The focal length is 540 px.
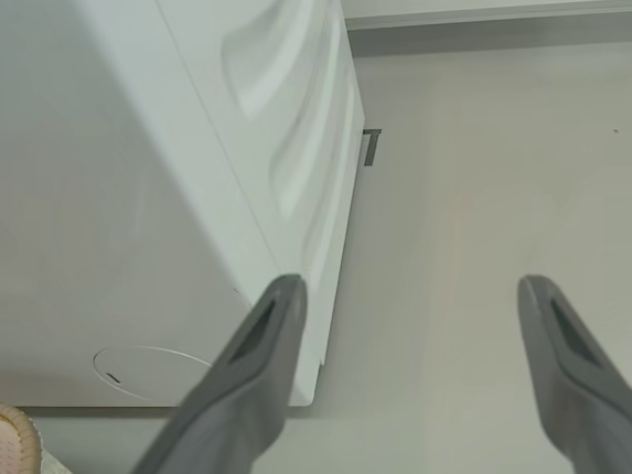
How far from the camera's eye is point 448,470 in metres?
0.41

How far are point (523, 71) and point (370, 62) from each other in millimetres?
236

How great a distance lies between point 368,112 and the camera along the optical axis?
749mm

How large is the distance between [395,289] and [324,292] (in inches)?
3.30

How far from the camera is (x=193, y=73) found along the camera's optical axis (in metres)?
0.28

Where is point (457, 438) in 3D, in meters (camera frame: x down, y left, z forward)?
(0.161, -0.113, 0.420)

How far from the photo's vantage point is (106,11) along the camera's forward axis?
21.7 cm

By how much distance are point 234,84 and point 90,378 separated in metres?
0.26

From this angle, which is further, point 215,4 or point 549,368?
point 215,4

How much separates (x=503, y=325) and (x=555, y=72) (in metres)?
0.43

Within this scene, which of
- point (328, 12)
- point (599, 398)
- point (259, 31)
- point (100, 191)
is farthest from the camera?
point (328, 12)

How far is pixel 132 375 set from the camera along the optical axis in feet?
1.41

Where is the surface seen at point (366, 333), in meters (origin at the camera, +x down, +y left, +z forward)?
(0.091, -0.048, 0.507)

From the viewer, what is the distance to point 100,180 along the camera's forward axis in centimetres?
27.3

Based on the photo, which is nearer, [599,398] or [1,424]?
[599,398]

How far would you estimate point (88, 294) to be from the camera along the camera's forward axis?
35.0cm

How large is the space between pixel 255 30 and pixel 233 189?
0.367ft

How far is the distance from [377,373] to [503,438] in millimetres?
119

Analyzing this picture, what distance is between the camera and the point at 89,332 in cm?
38.4

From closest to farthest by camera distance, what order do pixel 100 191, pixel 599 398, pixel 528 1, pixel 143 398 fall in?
pixel 599 398, pixel 100 191, pixel 143 398, pixel 528 1

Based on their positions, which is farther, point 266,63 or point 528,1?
point 528,1

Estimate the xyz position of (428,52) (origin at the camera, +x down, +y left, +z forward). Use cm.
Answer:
(-28.9, -17.6, 83.0)

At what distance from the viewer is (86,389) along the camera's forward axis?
457 mm
